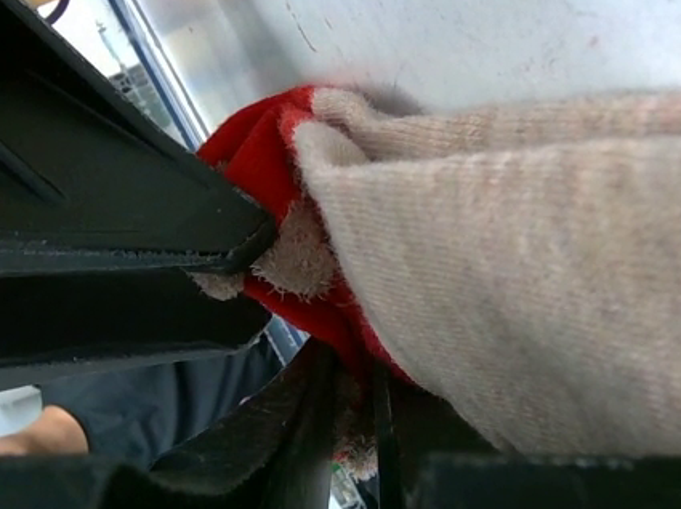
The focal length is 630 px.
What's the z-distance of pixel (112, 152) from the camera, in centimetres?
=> 12.0 cm.
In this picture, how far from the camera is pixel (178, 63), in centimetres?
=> 29.8 cm.
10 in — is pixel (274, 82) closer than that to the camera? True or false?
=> True.
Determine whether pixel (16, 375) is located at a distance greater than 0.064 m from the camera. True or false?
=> True.
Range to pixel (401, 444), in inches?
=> 3.2 in.
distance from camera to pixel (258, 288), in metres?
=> 0.126 m.
